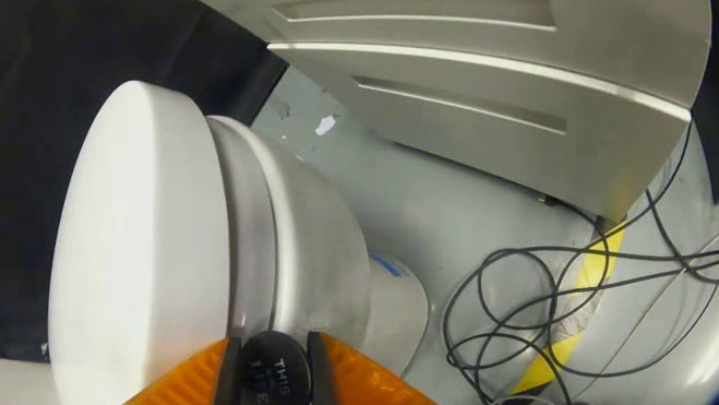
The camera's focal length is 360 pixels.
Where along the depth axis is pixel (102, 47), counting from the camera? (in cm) 58.5 centimeters
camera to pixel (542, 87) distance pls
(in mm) 202 millimeters
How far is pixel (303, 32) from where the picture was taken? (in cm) 29.3 centimeters
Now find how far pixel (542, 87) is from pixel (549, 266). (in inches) 12.4 inches
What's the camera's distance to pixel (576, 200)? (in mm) 365 millimeters
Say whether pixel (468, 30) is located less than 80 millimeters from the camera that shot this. no
